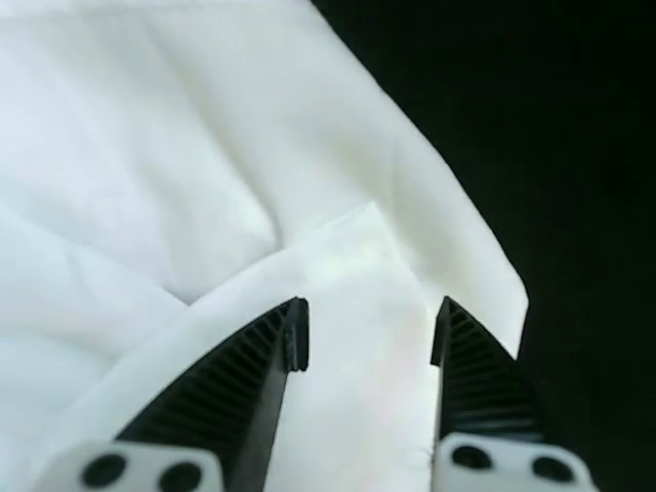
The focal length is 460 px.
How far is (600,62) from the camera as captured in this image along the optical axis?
14.5cm

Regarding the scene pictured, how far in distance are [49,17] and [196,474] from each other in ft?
0.464

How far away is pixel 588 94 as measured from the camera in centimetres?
14.7

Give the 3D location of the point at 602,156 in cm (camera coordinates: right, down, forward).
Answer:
(9.0, -2.7, 15.1)

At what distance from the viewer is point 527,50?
0.145 metres

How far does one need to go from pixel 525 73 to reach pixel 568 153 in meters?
0.029

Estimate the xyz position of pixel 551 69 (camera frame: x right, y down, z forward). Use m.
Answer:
(0.071, -0.053, 0.146)

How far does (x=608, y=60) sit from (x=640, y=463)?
0.148 metres

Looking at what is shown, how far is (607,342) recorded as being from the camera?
166 millimetres

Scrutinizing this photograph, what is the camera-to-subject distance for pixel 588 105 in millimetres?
148

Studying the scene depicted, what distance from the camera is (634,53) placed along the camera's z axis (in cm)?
14.4

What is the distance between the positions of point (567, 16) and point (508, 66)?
0.021m

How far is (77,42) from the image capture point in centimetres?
14.8

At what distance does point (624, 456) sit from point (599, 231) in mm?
89

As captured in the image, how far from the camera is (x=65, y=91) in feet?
0.496

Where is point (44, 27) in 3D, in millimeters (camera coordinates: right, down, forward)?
(-86, -65, 144)

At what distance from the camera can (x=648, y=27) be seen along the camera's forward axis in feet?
0.464
